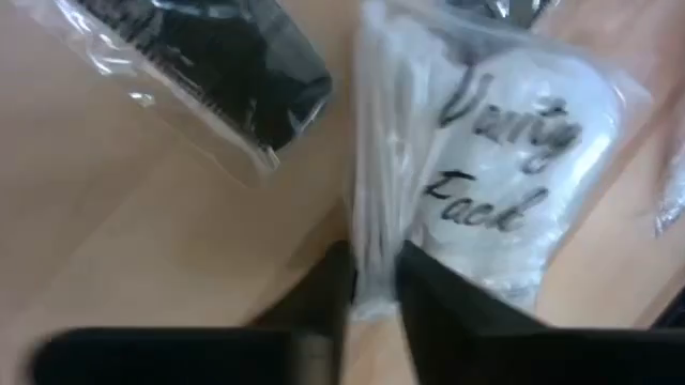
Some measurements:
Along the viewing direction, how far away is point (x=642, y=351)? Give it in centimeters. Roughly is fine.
3 centimeters.
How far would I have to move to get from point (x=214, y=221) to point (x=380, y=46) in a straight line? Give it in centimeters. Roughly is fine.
6 centimeters.
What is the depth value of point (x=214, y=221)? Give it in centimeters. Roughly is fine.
9 centimeters.
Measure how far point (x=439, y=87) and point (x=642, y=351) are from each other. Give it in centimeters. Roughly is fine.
7 centimeters.
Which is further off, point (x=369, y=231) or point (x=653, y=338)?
Point (x=369, y=231).
